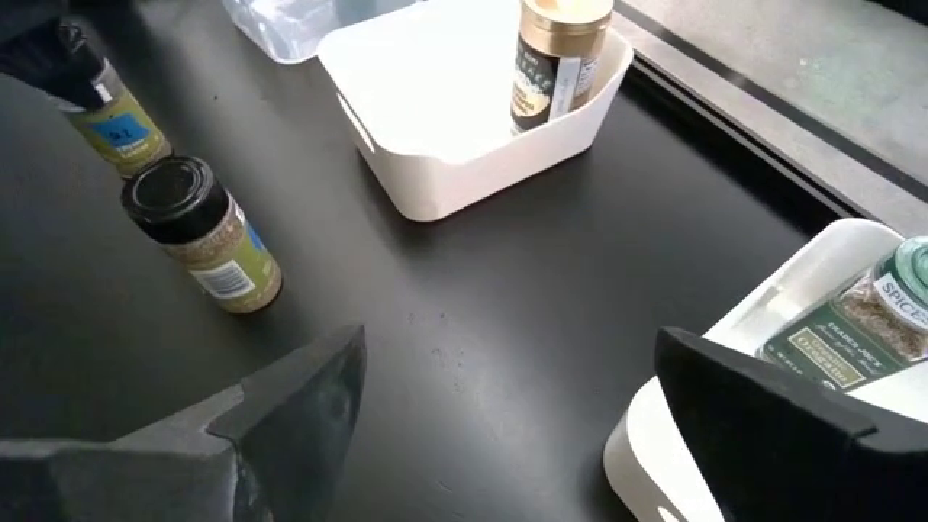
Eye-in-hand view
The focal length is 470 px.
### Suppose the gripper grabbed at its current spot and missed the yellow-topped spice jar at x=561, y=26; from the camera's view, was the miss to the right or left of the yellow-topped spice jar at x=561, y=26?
left

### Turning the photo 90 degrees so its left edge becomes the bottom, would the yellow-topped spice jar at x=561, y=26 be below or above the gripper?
above

